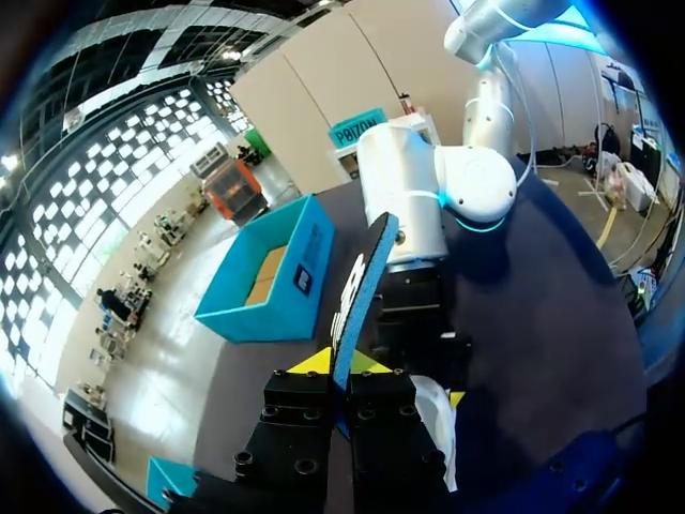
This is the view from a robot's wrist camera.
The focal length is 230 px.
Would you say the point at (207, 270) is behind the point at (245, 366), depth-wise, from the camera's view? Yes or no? Yes
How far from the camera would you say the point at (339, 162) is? Approximately 1.60 metres
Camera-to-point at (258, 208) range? Approximately 3.46 metres
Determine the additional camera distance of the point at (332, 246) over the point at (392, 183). Approximately 0.40 metres
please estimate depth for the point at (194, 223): Approximately 6.99 metres
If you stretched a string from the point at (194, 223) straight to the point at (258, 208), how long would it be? Approximately 5.39 metres
